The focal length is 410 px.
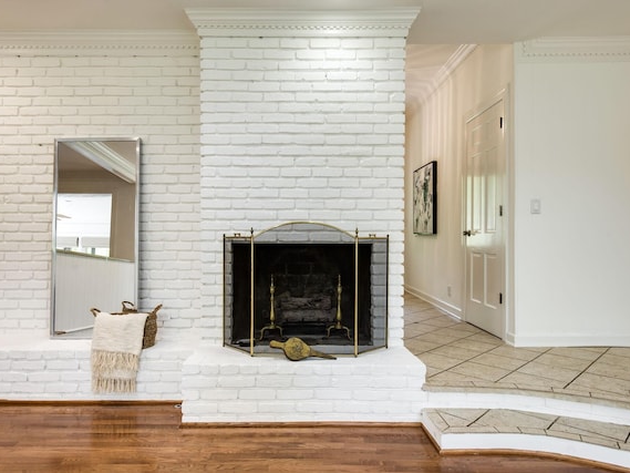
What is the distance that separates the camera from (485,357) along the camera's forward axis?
9.57ft

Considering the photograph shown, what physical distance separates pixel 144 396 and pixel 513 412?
225cm

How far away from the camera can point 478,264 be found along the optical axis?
12.7 ft

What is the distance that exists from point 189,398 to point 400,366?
1.26 metres

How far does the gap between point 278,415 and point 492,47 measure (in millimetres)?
3399

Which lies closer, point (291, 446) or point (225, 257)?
point (291, 446)

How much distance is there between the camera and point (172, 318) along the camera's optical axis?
3036 mm

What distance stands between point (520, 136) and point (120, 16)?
121 inches

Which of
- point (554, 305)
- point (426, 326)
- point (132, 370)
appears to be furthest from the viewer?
point (426, 326)

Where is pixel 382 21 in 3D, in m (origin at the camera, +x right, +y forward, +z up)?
(0.45, 2.73, 1.42)

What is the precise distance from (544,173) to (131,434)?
3.37 m

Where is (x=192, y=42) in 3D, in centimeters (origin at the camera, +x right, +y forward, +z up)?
(-92, 303, 144)

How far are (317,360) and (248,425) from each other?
55cm

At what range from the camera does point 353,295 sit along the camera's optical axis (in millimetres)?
2806

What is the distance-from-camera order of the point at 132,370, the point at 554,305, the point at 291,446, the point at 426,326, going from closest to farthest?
1. the point at 291,446
2. the point at 132,370
3. the point at 554,305
4. the point at 426,326

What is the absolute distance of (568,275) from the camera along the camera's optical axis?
324cm

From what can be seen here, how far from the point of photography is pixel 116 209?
2982 millimetres

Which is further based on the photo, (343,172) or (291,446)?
(343,172)

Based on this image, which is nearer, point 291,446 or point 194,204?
point 291,446

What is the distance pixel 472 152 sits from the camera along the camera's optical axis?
401 cm

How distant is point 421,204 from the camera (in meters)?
5.46

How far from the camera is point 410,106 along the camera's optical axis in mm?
5913

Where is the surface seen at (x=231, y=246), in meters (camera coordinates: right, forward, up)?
(-0.55, 2.69, -0.07)
